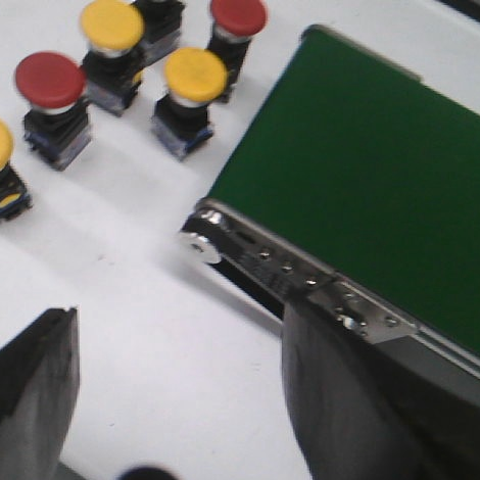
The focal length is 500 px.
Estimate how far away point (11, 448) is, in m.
0.078
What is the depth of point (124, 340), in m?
0.304
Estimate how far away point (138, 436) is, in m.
0.285
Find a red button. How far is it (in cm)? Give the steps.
Position in the image: (49, 79)
Edge pixels: (15, 80), (85, 80)
Apparent size = 85 − 15 = 70 px
Actual size ≈ 3.8 cm
Depth = focal length × actual size / apparent size = 500 × 3.8 / 70 = 27.1 cm
